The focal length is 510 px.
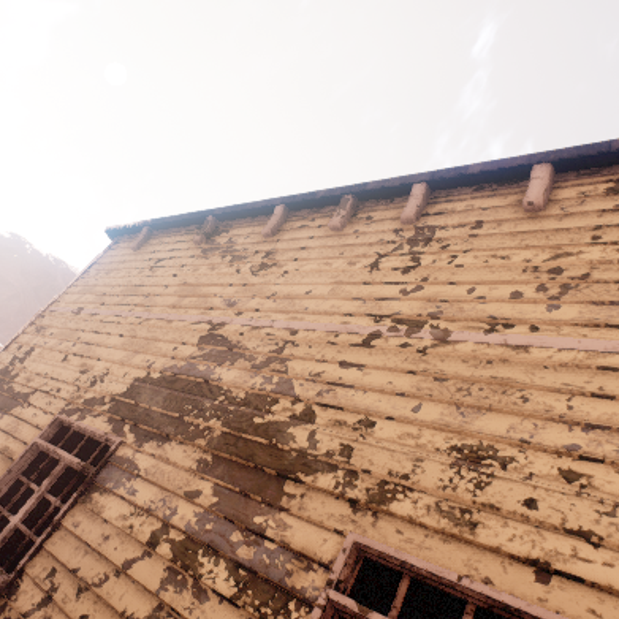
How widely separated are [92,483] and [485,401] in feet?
11.3

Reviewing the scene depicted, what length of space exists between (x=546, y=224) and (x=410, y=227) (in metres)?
1.28

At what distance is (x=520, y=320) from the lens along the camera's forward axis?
3.96m

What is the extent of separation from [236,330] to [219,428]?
1.29 meters

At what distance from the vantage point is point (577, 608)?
2602 mm

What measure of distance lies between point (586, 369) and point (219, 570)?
2.67 meters

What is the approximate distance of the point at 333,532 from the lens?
10.9 ft

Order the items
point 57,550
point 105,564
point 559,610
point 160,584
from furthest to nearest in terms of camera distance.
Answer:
point 57,550, point 105,564, point 160,584, point 559,610

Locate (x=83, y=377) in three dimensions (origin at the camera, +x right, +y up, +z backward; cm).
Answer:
(-286, -86, -609)

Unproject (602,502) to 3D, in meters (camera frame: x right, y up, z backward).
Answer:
(1.43, -0.95, -2.88)

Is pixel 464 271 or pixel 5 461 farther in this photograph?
pixel 5 461

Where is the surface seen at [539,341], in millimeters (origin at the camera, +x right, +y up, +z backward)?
(1518, -197, -3753)

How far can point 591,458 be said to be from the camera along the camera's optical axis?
121 inches

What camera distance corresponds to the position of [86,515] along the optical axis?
14.1ft

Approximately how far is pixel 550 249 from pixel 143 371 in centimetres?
418

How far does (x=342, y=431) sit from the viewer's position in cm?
388

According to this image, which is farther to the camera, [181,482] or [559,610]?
[181,482]

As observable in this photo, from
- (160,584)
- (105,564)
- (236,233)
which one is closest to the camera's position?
(160,584)

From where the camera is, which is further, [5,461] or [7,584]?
[5,461]

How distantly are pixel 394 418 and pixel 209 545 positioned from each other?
5.13 ft

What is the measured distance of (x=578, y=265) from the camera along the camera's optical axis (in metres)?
4.15

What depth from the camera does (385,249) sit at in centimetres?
537

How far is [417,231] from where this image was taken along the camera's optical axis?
5.37 meters
